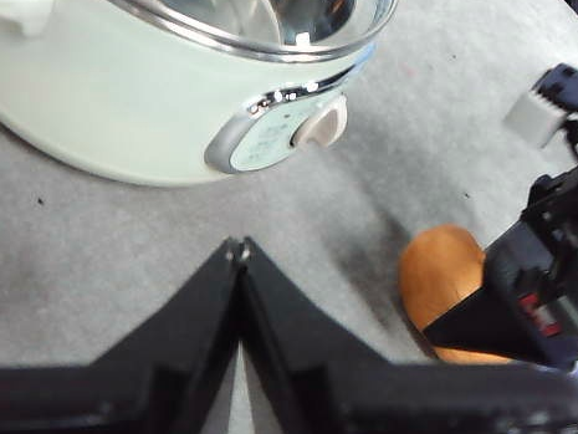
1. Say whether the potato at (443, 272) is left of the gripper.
No
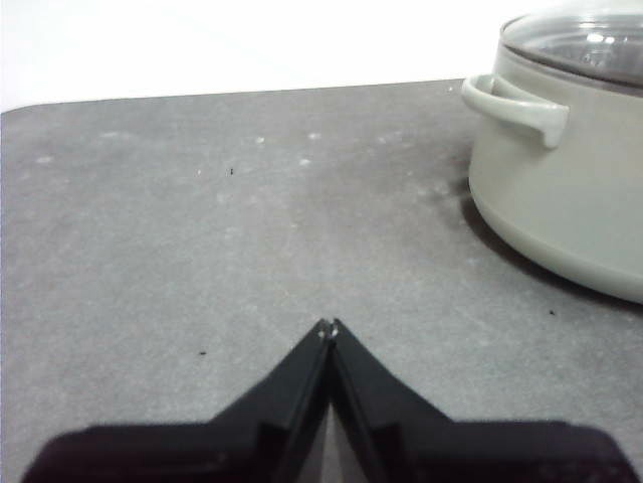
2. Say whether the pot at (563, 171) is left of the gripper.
No
